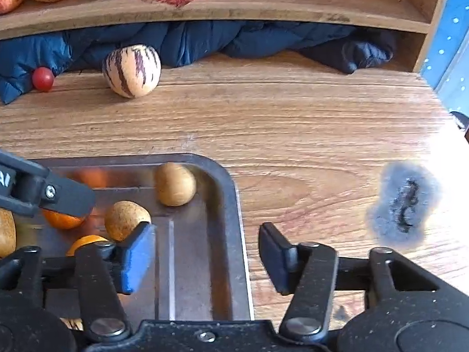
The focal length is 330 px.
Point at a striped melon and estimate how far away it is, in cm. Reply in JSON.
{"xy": [131, 70], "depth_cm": 26.9}
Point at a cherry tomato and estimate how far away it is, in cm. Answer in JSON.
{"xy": [42, 78], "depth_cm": 30.5}
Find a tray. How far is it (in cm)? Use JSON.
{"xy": [198, 276], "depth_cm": 19.2}
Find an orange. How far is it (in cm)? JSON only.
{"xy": [54, 221], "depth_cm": 20.3}
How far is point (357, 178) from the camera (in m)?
0.24
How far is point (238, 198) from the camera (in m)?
0.21
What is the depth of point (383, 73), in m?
0.33
